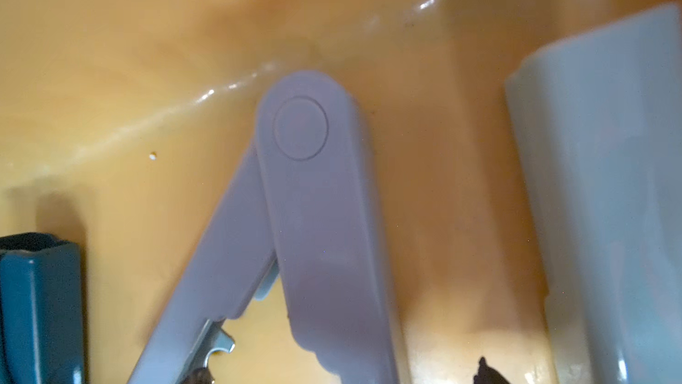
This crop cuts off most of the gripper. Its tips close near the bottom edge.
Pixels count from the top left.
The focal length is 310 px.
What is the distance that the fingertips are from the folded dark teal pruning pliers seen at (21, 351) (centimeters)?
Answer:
about 13.3 centimeters
